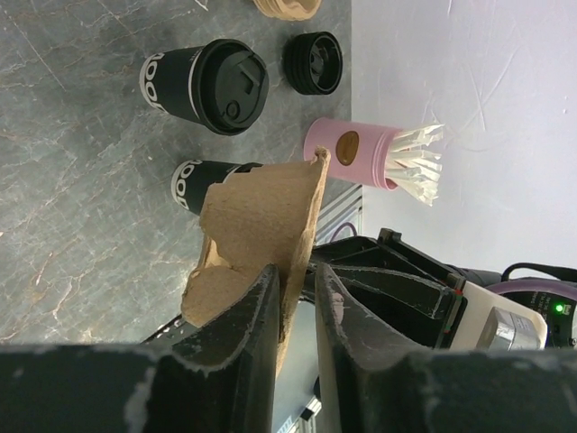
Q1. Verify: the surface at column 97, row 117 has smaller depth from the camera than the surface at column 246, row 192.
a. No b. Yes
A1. a. No

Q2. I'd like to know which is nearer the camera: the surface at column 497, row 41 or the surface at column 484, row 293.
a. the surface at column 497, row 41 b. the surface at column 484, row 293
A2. b. the surface at column 484, row 293

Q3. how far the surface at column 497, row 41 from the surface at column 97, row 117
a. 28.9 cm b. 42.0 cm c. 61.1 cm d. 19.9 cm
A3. c. 61.1 cm

